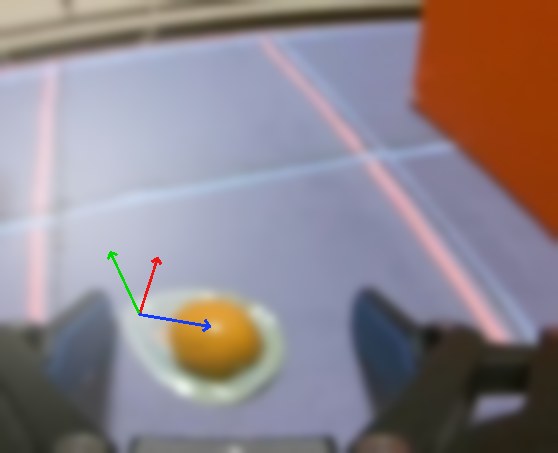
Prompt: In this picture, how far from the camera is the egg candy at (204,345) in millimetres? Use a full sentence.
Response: In this image, the depth of the egg candy at (204,345) is roughly 147 millimetres.

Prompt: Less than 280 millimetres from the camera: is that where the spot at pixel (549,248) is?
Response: Yes.

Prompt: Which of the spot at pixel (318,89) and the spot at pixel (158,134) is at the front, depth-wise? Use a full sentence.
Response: Comparing the spot at pixel (318,89) and the spot at pixel (158,134), the smaller distance from the camera belongs to the spot at pixel (158,134).

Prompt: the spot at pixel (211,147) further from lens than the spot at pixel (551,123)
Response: Yes.

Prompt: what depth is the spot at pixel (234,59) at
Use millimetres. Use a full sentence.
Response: The distance from the camera to the spot at pixel (234,59) is 333 millimetres.

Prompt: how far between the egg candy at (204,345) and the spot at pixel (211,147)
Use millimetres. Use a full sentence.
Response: The distance separating the egg candy at (204,345) and the spot at pixel (211,147) is roughly 130 millimetres.

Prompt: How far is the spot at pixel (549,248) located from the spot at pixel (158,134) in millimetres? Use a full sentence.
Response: The spot at pixel (549,248) and the spot at pixel (158,134) are 200 millimetres apart.

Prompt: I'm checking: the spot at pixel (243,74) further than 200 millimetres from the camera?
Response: Yes.

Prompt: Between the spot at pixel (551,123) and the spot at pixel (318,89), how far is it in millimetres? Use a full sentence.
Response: The actual distance between the spot at pixel (318,89) and the spot at pixel (551,123) is close to 154 millimetres.

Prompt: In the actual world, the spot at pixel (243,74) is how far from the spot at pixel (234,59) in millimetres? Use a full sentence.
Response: Going straight from the spot at pixel (243,74) to the spot at pixel (234,59) covers 24 millimetres.

